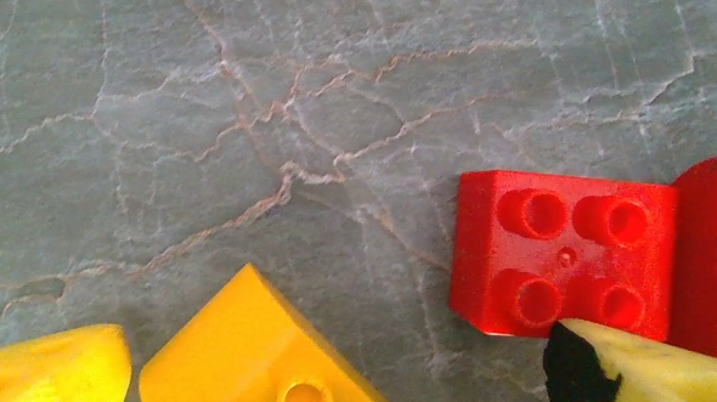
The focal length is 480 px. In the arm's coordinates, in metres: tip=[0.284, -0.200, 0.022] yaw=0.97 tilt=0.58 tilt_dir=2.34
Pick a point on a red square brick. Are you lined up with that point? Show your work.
Red square brick: pixel (563, 256)
Spot straight below the gripper: (328, 349)
Offset right in the picture ~ 0.046 m
Offset up in the picture ~ 0.017 m
Picture right, in the arm's axes = (cos(yaw), sin(yaw)) = (cos(0.97), sin(0.97)) = (0.565, 0.825)
Picture up, in the arm's axes = (-sin(yaw), cos(yaw)) = (-0.825, 0.565)
Move = offset right * picture right + offset up * picture up = 0.046 * (0.565, 0.825) + 0.017 * (-0.825, 0.565) = (0.012, 0.048) m
New position = tip + move = (0.284, -0.200) + (0.012, 0.048) = (0.296, -0.152) m
Distance to move = sqrt(0.012**2 + 0.048**2) = 0.049 m
Lined up (within 0.02 m)? 0.049 >= 0.02, so no
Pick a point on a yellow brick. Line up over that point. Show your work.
Yellow brick: pixel (274, 384)
Spot straight below the gripper: (328, 349)
Offset right in the picture ~ -0.010 m
Offset up in the picture ~ -0.005 m
Picture right, in the arm's axes = (cos(yaw), sin(yaw)) = (cos(0.97), sin(0.97)) = (0.565, 0.825)
Picture up, in the arm's axes = (-sin(yaw), cos(yaw)) = (-0.825, 0.565)
Move = offset right * picture right + offset up * picture up = -0.010 * (0.565, 0.825) + (-0.005) * (-0.825, 0.565) = (-0.002, -0.011) m
New position = tip + move = (0.284, -0.200) + (-0.002, -0.011) = (0.282, -0.211) m
Distance to move = sqrt((-0.002)**2 + (-0.011)**2) = 0.011 m
Already lined up (within 0.02 m)? 0.011 < 0.02, so yes
